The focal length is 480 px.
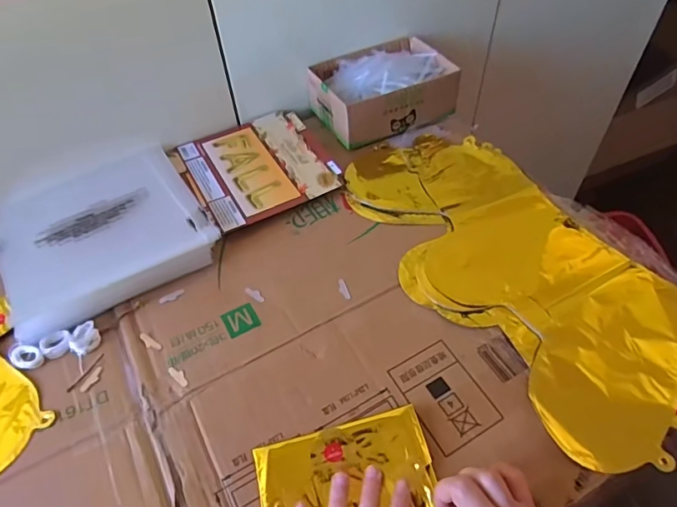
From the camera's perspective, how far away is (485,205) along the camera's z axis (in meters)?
0.587

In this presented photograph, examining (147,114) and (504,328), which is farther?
(147,114)

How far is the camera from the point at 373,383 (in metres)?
0.453

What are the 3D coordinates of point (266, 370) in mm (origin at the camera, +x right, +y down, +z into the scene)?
(-69, 112, 461)

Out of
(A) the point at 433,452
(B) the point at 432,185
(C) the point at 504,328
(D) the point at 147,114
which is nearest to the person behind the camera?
(A) the point at 433,452

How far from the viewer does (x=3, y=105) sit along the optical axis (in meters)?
0.591

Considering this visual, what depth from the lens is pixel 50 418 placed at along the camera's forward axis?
443 mm

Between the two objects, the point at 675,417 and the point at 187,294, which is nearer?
the point at 675,417

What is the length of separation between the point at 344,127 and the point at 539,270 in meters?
0.309

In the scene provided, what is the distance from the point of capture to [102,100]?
0.667 m

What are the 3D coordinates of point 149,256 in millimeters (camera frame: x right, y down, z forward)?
(-215, 4, 545)

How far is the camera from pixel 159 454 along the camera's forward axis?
1.372 feet

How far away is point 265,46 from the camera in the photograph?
2.402 feet

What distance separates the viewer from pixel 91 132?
0.671m

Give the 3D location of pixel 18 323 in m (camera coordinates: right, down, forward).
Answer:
(-0.328, 0.072, 0.491)

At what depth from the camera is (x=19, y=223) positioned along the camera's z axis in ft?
1.890

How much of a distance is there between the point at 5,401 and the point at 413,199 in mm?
480

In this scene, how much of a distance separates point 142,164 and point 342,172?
0.268 meters

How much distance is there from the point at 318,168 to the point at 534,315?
31.9cm

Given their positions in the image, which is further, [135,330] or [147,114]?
[147,114]

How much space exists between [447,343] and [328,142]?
0.341 meters

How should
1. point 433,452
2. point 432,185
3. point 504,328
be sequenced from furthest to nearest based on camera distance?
point 432,185 > point 504,328 > point 433,452

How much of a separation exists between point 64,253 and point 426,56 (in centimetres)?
55.1
